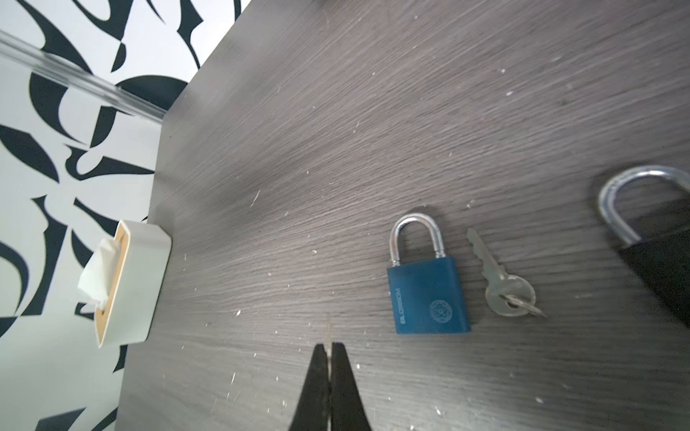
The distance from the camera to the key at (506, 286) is 11 cm.
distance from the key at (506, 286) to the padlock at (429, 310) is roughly 4 cm
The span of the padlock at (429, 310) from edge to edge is 4 cm.
